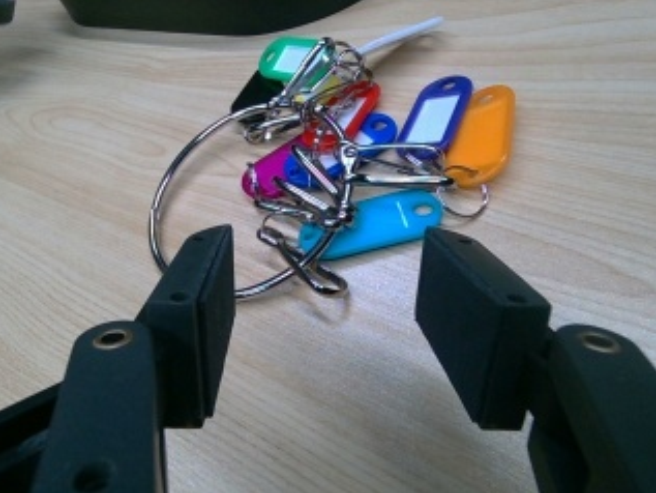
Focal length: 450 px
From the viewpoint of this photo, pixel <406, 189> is 16 centimeters away.
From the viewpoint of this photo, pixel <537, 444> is 7 centimeters away.
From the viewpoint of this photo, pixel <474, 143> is 16 centimeters away.
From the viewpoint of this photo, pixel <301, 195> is 16 centimeters away.
